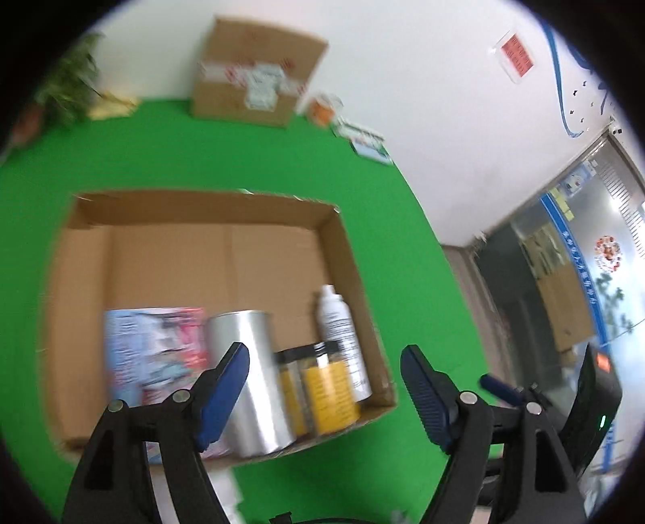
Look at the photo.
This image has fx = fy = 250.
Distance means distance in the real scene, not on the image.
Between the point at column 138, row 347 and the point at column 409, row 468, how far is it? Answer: 439 millimeters
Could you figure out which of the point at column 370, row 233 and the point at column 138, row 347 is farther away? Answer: the point at column 370, row 233
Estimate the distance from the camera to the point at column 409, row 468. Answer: 309 millimeters
